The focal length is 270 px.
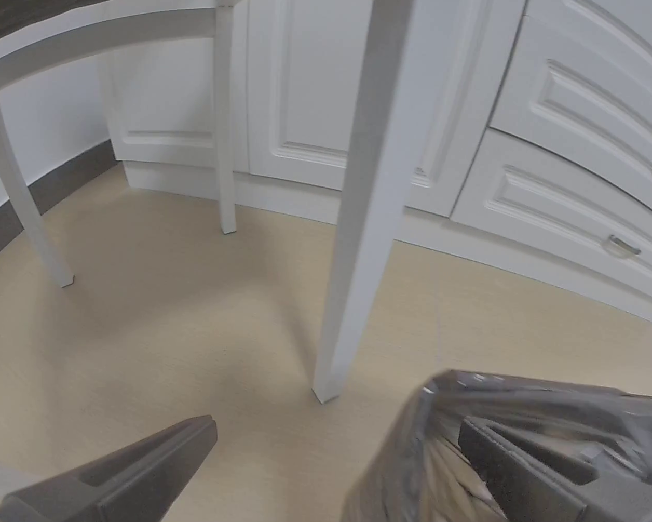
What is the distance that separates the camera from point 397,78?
0.09m

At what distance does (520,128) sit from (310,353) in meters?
0.47

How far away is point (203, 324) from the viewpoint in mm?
352

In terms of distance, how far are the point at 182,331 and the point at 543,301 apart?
671mm

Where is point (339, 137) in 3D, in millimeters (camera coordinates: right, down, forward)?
(23, -214, 446)

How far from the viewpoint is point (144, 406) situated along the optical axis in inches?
9.95

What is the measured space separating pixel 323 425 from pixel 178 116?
1.982ft

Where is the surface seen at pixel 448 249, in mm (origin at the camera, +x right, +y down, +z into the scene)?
(255, -29, 533)

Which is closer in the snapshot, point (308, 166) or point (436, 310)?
point (436, 310)

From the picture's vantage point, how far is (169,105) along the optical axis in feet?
1.53

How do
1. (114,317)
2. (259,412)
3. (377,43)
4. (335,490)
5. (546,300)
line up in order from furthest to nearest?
(546,300) > (114,317) > (259,412) > (335,490) > (377,43)

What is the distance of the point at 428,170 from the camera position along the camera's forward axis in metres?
0.44

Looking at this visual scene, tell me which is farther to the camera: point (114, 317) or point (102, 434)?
point (114, 317)

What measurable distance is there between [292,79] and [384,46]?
0.39 metres

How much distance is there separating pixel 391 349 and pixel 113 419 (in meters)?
0.37

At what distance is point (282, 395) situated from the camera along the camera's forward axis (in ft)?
0.95

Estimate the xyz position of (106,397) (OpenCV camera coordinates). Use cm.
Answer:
(-27.4, 16.0, 24.9)

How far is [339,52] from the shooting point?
14.12 inches

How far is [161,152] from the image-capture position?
53.8cm

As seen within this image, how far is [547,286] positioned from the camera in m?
0.50

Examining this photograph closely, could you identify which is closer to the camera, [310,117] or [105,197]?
[310,117]

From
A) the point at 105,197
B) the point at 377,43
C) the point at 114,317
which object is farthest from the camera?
the point at 105,197

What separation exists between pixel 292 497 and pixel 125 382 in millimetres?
244
